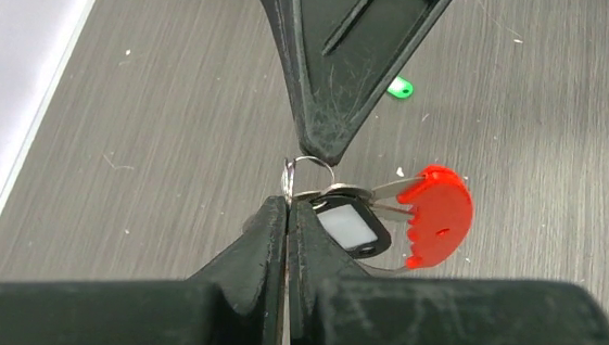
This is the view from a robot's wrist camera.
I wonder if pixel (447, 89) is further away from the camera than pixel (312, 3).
Yes.
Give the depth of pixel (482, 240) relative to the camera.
Approx. 0.432 m.
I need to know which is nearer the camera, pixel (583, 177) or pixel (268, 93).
Pixel (583, 177).
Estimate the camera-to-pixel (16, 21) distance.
Approx. 0.635 m.
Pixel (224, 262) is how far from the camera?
Approx. 0.093 m.
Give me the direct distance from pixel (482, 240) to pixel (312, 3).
Approx. 0.339 m.
